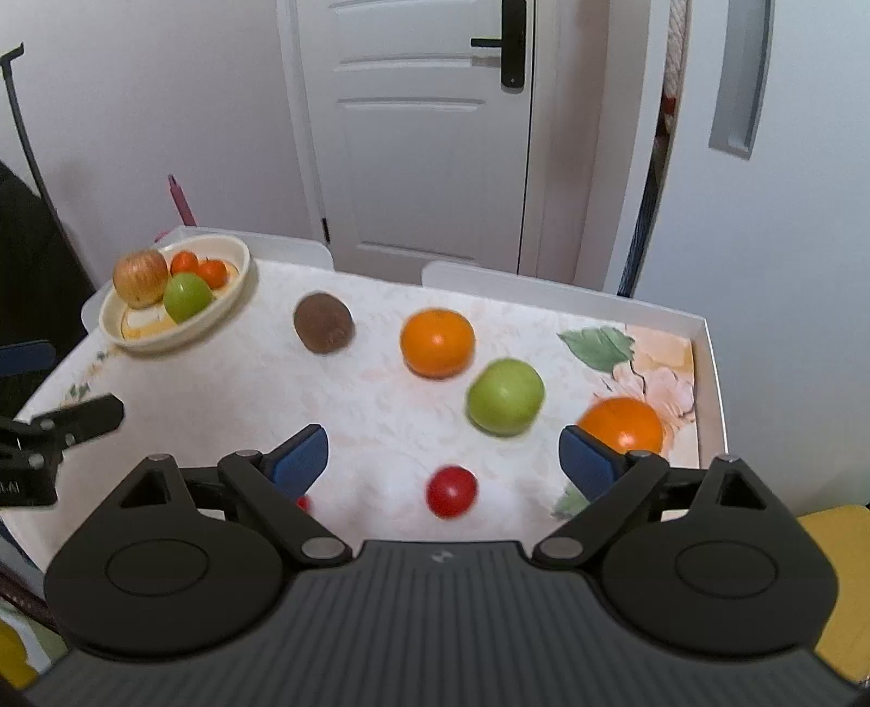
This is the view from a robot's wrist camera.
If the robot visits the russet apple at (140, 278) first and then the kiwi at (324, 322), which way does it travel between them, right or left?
right
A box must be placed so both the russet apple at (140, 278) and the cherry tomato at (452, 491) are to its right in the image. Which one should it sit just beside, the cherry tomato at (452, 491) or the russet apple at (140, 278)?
the russet apple
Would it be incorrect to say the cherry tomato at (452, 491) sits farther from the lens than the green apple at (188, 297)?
yes
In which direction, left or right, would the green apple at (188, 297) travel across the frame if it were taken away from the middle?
left
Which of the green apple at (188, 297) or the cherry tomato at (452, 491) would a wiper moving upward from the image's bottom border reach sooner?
the cherry tomato
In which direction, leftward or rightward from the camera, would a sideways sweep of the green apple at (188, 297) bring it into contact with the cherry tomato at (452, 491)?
rightward
